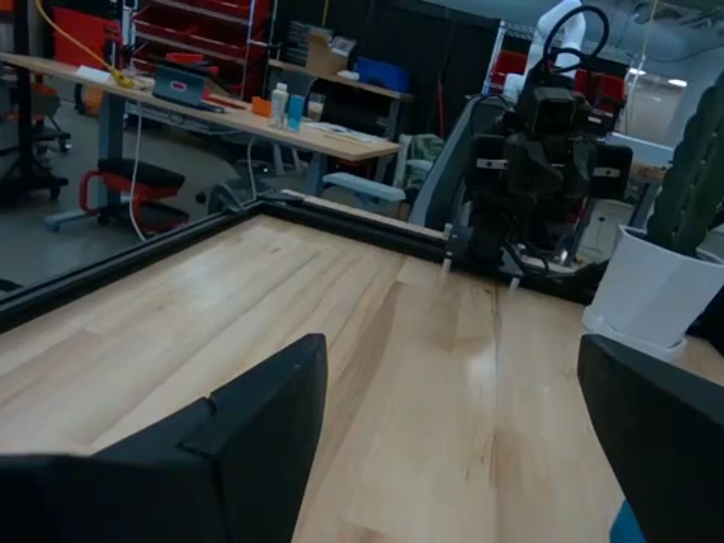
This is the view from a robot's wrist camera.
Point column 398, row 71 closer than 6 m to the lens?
Yes
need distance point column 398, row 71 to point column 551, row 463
Straight line: 4.87 m.
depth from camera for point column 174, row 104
2.33 m, roughly.
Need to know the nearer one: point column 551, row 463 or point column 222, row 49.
Point column 551, row 463, I think.
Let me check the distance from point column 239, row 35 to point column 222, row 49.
Around 0.22 m, point to point.
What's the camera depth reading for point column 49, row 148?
3.65 m.
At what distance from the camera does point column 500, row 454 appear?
The camera is 0.37 m from point column 500, row 454.
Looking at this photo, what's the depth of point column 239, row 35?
About 5.16 m.
